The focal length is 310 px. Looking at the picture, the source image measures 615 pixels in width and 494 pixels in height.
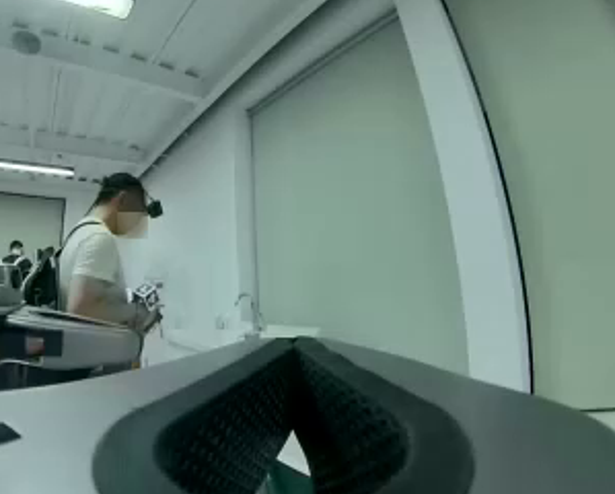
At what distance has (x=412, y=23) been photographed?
1.284 m

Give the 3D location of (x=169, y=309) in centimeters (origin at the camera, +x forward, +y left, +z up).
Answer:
(348.1, 160.1, -77.0)

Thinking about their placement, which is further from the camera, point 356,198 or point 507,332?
point 356,198

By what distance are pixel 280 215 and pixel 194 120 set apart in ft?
5.025

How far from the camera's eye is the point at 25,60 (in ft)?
5.762

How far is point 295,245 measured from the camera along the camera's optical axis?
2181mm

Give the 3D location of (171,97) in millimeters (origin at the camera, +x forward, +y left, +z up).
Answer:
(2757, 1396, 1494)

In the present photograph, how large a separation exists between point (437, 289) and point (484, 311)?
0.317 meters

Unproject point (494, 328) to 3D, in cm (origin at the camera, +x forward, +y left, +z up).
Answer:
(113.7, -73.2, -33.8)

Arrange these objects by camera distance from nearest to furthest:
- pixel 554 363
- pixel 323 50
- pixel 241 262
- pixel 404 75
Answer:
1. pixel 554 363
2. pixel 404 75
3. pixel 323 50
4. pixel 241 262

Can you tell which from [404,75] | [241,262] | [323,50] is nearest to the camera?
[404,75]

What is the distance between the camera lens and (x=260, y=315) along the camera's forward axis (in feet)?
8.129

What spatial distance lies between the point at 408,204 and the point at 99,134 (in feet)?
12.442

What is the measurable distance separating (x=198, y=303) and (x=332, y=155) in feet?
6.317

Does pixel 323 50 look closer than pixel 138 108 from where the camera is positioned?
Yes

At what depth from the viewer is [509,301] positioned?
1097mm

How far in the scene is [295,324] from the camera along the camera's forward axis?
218.7cm

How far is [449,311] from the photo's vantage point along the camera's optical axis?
142.4cm

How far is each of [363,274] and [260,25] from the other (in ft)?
6.189

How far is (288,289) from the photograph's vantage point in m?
2.234

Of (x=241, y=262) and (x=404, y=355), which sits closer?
(x=404, y=355)

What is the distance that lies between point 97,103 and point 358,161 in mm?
2824

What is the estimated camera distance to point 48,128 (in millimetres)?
2913
